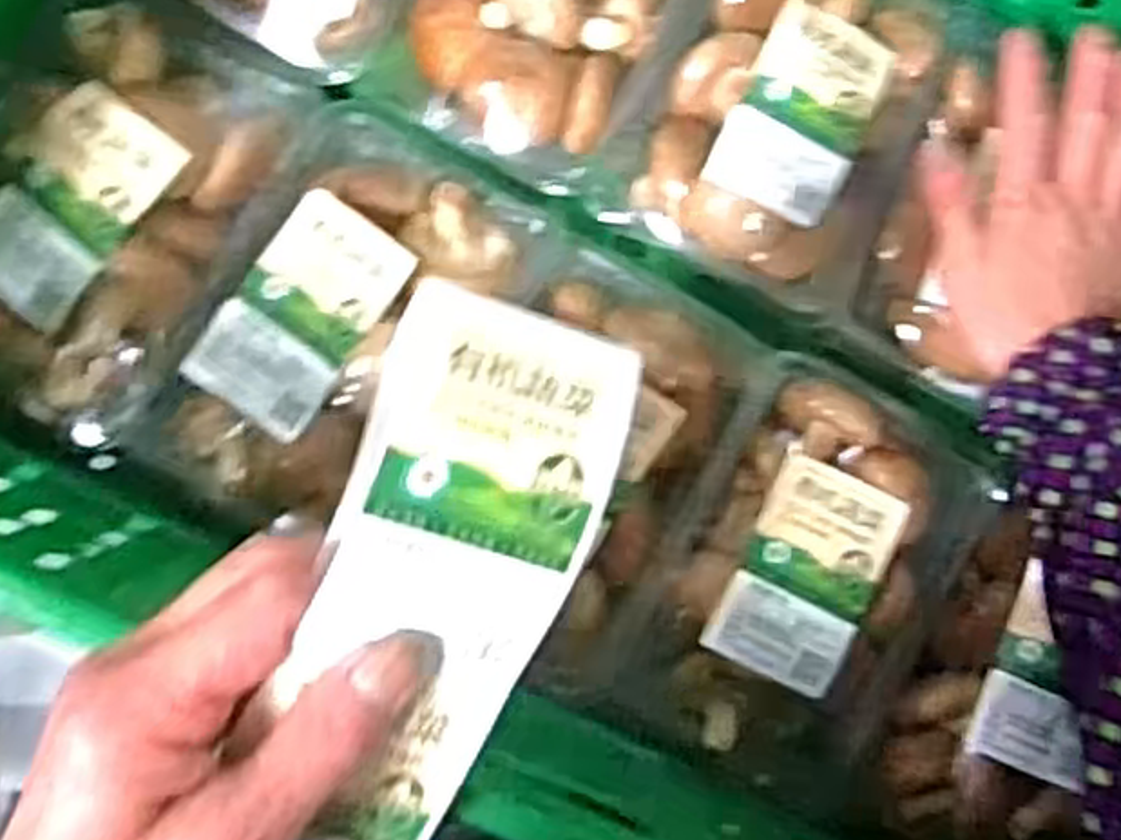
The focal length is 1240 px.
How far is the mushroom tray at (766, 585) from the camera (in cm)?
54.0
